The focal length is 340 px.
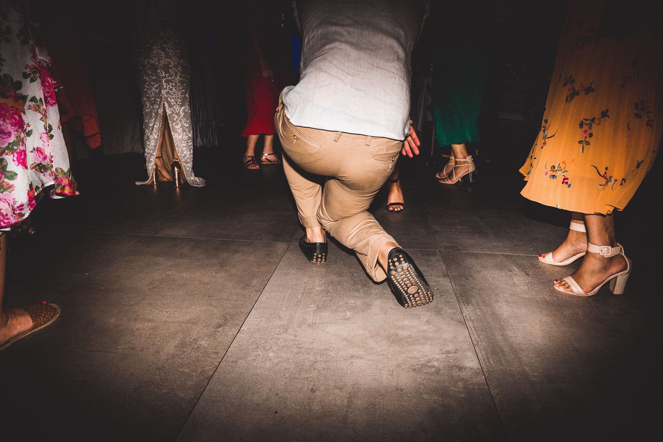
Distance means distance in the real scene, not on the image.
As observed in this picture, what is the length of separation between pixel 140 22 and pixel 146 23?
4cm

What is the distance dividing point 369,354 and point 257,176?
2.66 m

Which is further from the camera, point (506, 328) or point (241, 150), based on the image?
point (241, 150)

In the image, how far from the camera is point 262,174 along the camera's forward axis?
11.3ft

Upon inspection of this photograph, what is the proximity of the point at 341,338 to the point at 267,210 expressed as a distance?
4.63ft

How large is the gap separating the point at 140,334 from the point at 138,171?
2.92 m

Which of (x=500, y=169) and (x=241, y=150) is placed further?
(x=241, y=150)

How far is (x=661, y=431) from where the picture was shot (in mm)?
758

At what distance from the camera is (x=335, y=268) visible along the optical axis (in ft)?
4.98

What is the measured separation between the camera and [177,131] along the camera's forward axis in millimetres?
2711

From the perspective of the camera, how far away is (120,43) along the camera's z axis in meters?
3.19

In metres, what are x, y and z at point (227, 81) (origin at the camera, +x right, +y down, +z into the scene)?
(-1.61, -2.16, 5.28)

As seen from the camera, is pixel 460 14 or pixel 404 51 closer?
pixel 404 51

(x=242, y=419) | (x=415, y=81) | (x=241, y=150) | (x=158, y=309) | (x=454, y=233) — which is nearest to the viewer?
(x=242, y=419)

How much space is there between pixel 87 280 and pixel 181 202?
1139 mm

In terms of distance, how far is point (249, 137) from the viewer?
382cm

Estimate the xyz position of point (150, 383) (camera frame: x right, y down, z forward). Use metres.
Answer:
(-0.47, 0.42, 0.87)

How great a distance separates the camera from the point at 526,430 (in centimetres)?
76

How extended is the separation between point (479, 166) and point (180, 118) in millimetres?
3159

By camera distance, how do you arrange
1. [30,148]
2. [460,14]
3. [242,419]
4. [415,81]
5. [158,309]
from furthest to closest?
[415,81], [460,14], [158,309], [30,148], [242,419]

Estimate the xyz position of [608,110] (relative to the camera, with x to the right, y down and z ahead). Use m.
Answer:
(0.96, -0.38, 1.19)

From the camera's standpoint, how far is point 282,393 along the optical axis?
0.85 m

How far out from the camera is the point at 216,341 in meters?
1.04
